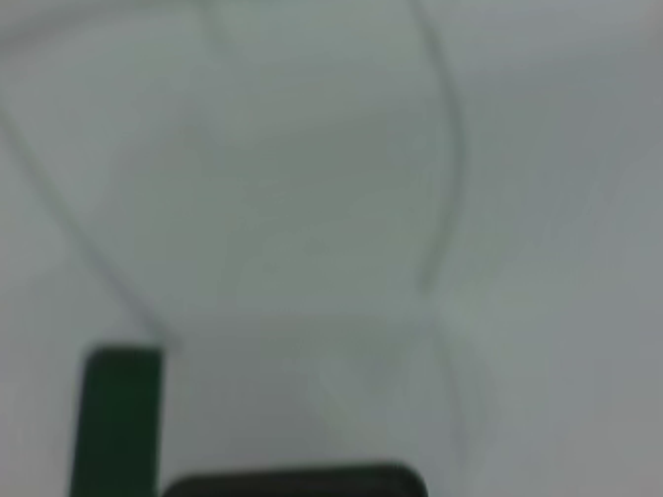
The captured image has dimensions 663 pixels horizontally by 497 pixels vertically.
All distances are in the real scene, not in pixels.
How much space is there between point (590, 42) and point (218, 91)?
12.0cm

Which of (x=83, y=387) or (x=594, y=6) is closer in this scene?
(x=83, y=387)

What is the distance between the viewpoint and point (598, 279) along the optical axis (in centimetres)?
33.4

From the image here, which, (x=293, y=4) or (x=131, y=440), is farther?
(x=293, y=4)

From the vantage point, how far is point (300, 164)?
37.0 cm

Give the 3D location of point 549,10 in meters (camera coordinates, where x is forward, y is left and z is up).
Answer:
(0.395, -0.071, 0.077)

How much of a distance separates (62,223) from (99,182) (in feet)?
0.061

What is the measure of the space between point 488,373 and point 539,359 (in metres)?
0.014

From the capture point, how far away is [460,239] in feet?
1.139

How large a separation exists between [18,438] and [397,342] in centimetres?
10.7

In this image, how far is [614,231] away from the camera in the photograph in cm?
34.3

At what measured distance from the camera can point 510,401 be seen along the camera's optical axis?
31.6 centimetres

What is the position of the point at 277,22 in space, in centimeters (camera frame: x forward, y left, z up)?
(40.7, 1.8, 7.7)

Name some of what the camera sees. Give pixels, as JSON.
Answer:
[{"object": "clear glasses", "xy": [427, 123]}]

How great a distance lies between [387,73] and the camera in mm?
388

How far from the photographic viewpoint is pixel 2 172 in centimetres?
38.3

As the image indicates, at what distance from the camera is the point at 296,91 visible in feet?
1.274

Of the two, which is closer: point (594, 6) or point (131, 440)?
point (131, 440)
